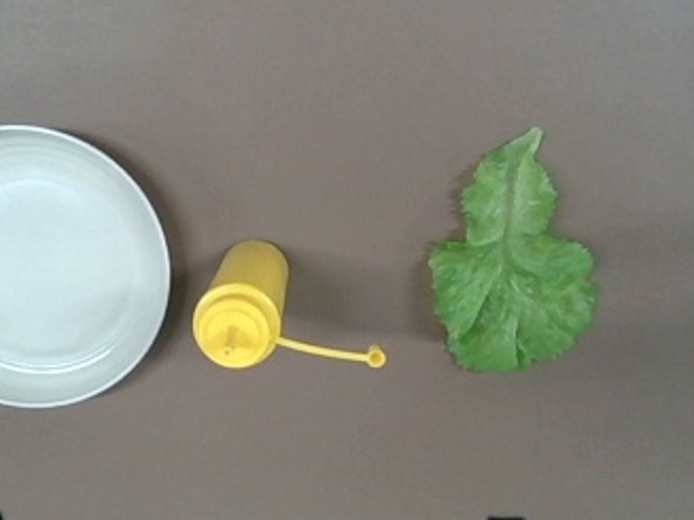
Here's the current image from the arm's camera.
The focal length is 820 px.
- camera-to-point at (359, 455) distance: 0.615 metres.
- viewer distance to the point at (569, 217): 0.582 metres.
- real distance the point at (463, 366) to the point at (429, 459): 0.082 metres.
